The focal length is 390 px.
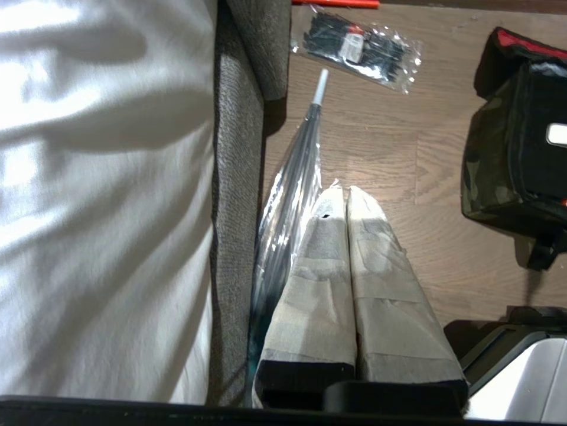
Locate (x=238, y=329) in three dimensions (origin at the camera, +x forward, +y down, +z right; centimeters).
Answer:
(45.6, 13.9, -5.3)

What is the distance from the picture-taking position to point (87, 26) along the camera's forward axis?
0.16 meters

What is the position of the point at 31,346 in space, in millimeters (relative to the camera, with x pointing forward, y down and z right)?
(142, 48, -91)

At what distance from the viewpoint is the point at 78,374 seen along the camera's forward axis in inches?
6.70

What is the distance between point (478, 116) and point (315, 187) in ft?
0.98

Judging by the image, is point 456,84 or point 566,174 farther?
point 456,84

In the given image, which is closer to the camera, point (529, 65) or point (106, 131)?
point (106, 131)

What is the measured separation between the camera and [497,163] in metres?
0.53

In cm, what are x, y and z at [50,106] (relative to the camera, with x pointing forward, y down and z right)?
(14.5, -3.9, -8.5)

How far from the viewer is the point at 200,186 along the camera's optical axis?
29.5 centimetres

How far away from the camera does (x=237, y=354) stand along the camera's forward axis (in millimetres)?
464

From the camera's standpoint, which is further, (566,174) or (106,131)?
(566,174)

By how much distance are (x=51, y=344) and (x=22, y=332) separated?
0.63 inches

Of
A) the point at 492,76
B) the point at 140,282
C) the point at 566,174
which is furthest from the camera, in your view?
the point at 492,76

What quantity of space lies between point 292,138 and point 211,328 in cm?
43.1

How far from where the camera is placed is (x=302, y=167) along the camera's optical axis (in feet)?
2.16

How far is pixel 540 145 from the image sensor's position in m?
0.50

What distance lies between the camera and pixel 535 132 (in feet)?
1.64

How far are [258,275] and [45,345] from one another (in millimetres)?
466

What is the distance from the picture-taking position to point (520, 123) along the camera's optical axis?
0.51 meters

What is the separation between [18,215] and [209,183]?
0.619ft

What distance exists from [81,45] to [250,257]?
0.38 m

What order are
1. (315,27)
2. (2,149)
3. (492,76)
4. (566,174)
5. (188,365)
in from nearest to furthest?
(2,149) < (188,365) < (566,174) < (492,76) < (315,27)
